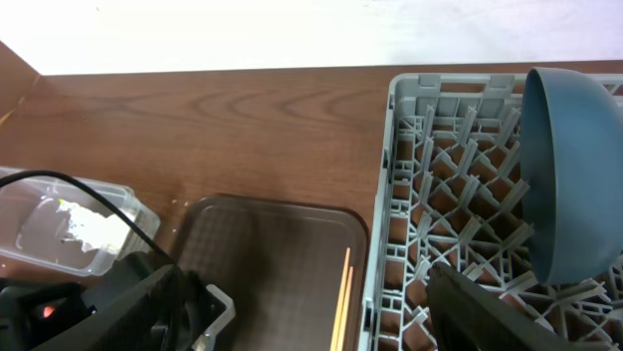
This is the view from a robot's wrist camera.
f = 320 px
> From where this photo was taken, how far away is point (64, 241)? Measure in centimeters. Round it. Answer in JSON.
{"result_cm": 56}
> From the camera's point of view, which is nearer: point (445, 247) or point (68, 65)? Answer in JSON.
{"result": "point (445, 247)"}
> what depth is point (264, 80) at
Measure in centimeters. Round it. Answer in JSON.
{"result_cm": 67}
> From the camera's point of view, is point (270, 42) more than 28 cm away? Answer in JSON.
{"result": true}
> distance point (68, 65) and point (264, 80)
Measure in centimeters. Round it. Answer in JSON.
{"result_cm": 54}
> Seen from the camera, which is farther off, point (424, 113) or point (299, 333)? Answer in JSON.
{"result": "point (424, 113)"}
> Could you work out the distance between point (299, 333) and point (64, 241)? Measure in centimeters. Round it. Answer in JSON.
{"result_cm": 45}
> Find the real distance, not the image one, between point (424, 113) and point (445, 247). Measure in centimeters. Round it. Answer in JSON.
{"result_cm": 21}
